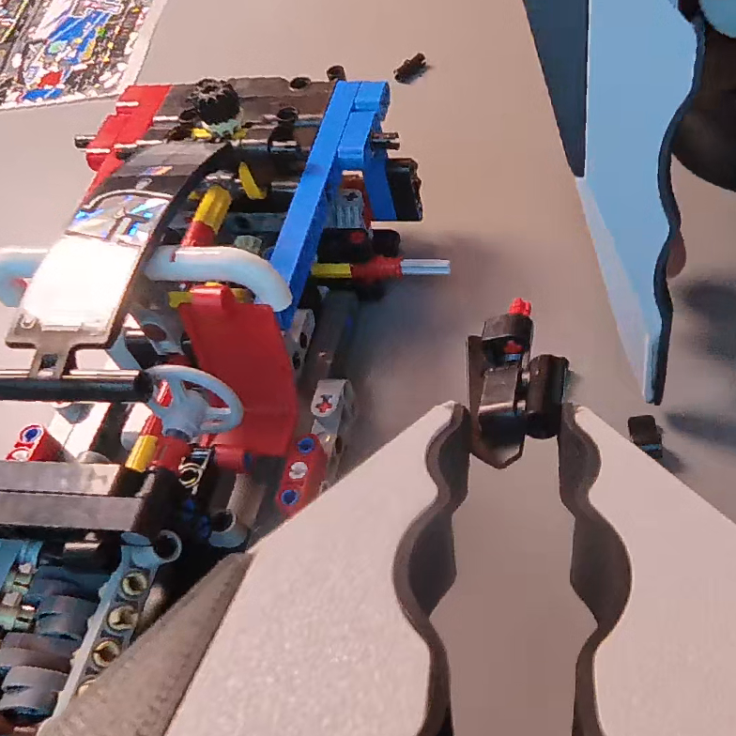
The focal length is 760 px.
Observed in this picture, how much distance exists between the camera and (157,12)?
0.43m

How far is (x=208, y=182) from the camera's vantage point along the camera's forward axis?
25.3 centimetres

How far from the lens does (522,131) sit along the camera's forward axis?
1.018ft

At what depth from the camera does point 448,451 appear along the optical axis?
0.12 m

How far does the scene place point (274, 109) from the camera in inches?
10.37

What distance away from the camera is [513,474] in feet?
0.68

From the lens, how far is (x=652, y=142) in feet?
0.58
